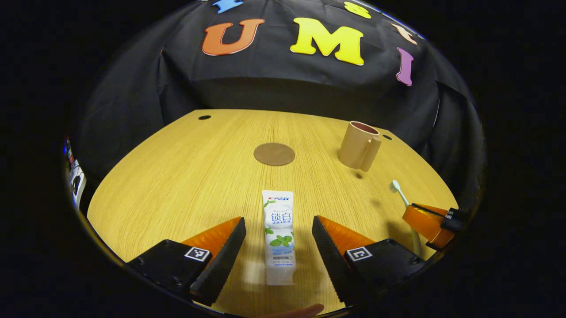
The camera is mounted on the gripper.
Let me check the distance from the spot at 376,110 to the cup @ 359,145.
~51.0 centimetres.
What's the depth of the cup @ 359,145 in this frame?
~25.4 centimetres.
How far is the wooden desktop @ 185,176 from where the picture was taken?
~22.1 centimetres.
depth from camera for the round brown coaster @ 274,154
~31.3 centimetres.
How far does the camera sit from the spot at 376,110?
~55.4 centimetres.
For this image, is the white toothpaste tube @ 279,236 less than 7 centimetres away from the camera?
No.
